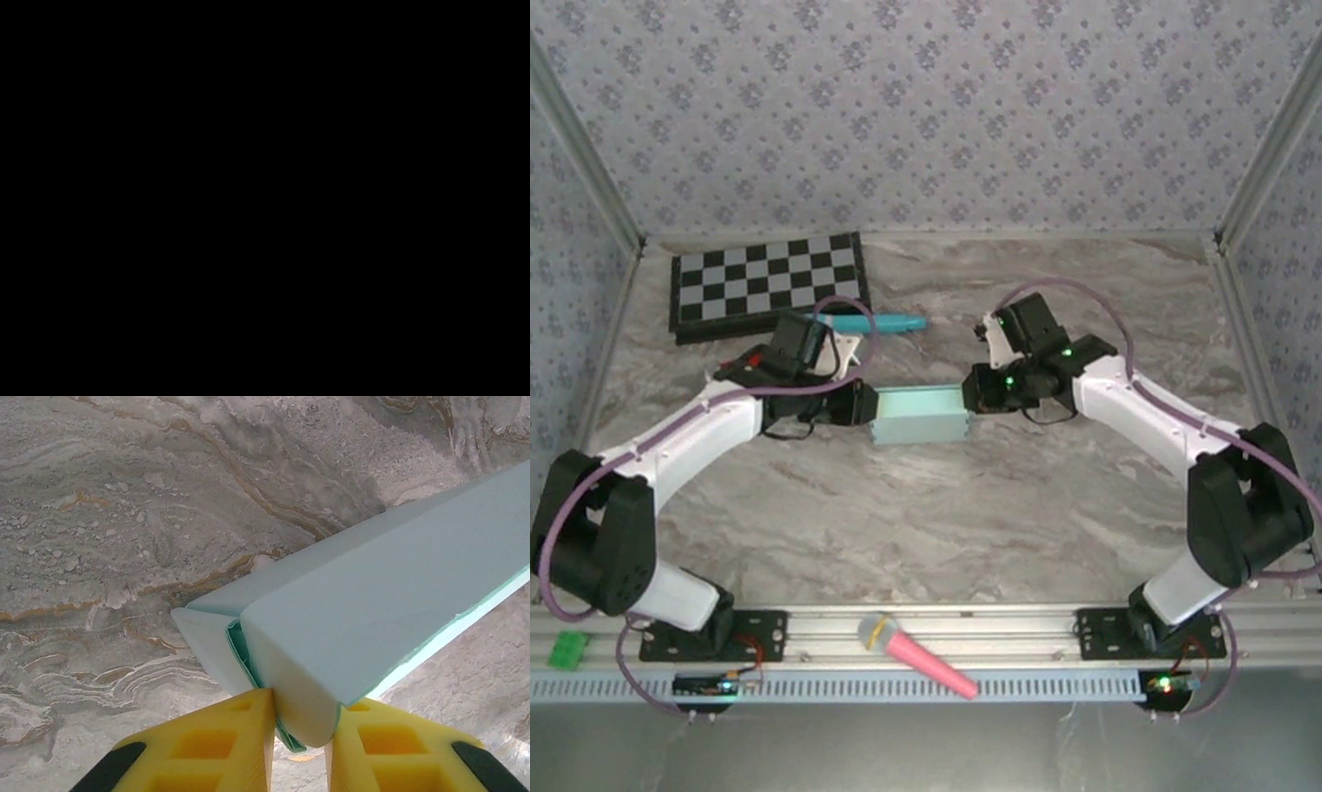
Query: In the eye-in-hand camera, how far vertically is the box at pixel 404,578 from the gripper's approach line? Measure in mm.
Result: 27 mm up.
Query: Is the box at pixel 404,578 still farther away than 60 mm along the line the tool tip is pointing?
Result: Nope.
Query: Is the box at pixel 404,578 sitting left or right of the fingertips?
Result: Right.
